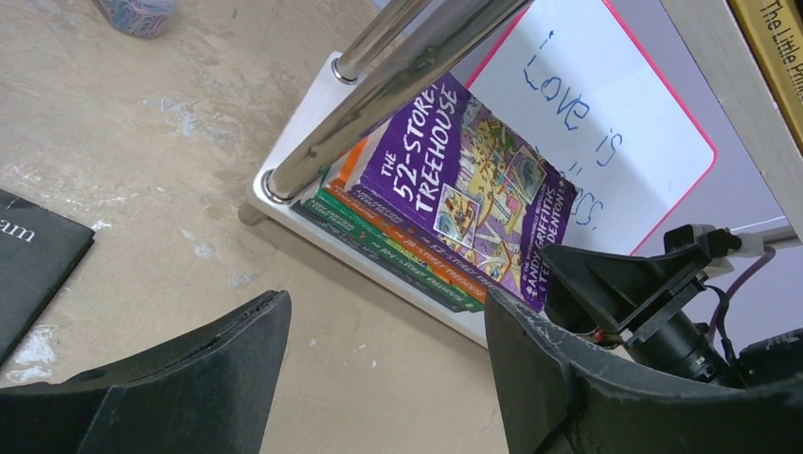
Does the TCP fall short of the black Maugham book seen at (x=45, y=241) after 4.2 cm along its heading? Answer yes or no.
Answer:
Yes.
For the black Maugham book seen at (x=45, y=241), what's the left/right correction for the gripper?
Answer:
Left by 22.6 cm.
